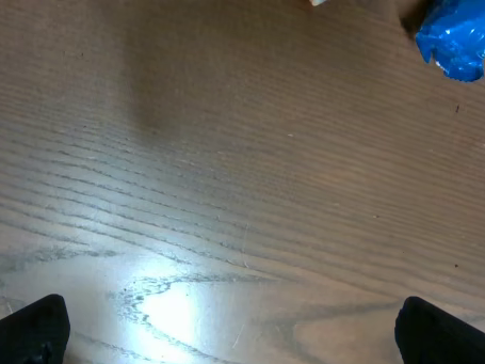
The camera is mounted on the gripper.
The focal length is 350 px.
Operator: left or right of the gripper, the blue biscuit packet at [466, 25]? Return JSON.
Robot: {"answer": "right"}
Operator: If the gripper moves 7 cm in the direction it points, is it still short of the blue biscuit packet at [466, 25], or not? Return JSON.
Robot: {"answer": true}
